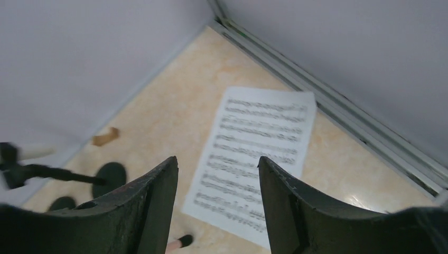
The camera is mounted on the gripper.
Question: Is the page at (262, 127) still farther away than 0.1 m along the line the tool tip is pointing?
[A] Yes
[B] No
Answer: A

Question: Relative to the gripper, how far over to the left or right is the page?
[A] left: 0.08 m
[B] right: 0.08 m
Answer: B

